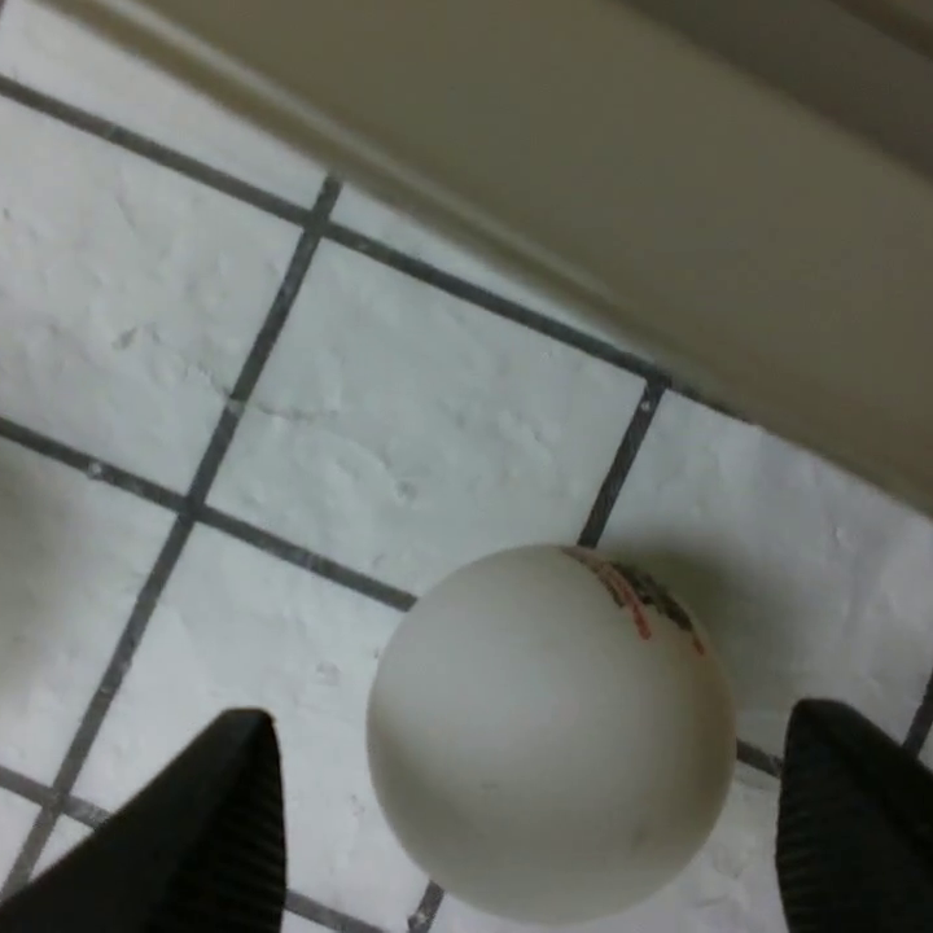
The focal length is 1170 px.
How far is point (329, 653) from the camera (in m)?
0.146
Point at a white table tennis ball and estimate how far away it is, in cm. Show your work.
Pixel: (551, 704)
Edges: (417, 603), (681, 867)
Size in pixels = sqrt((681 - 417)^2 + (867 - 603)^2) = 373 px
Real size: about 3.7 cm
Depth = focal length * real size / size in pixels = 1170 * 3.7 / 373 = 11.6 cm
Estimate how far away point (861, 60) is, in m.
0.147
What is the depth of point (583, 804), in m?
0.111
